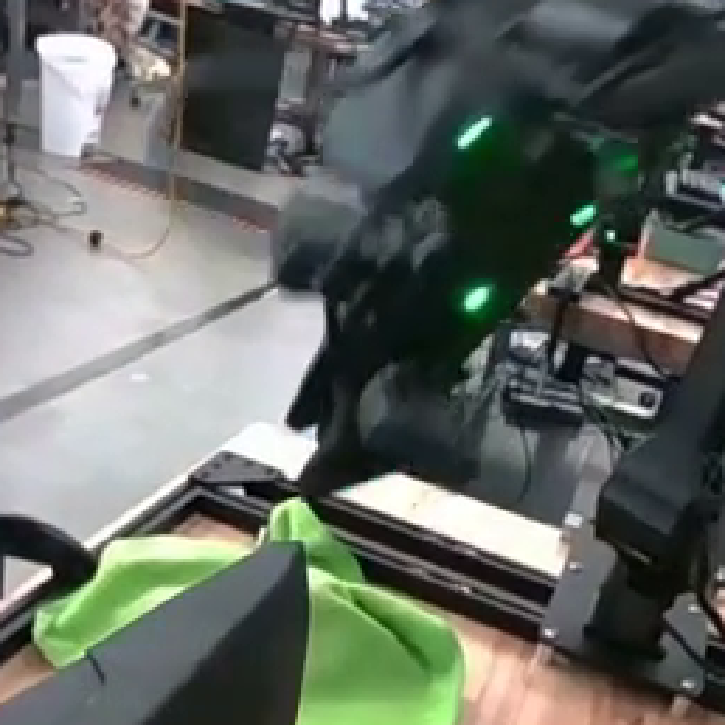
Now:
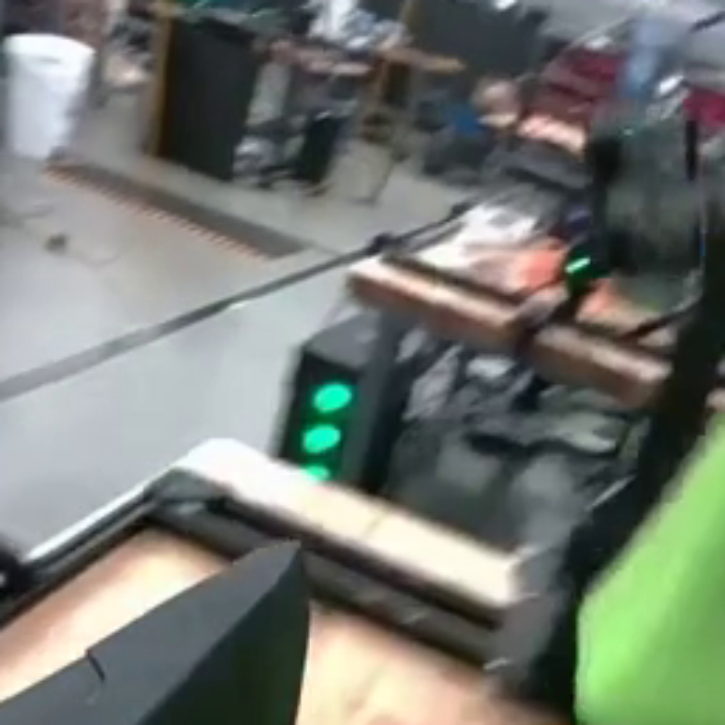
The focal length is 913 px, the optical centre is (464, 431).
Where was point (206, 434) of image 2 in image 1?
[252, 418]
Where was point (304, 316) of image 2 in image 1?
hidden
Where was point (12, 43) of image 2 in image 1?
[39, 45]
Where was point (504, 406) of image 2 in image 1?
[542, 378]
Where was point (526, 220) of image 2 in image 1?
hidden
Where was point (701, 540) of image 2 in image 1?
moved
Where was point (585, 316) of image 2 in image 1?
[624, 282]
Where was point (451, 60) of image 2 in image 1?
hidden
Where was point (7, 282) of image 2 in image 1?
[47, 281]
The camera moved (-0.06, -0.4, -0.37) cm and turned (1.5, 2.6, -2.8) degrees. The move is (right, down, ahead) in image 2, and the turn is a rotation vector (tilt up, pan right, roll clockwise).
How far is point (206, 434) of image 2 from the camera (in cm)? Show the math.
Same point in image 1: (252, 418)
Lens distortion: small
With the camera's turn undone = (252, 418) rotated by (-1.5, -2.6, 2.8) degrees = (208, 430)
Disparity in y = 430 - 434 = -4 px, too small to triangulate
Estimated depth: about 279.9 cm
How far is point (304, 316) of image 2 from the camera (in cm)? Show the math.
Same point in image 1: hidden, so can't triangulate
Estimated depth: about 403.6 cm
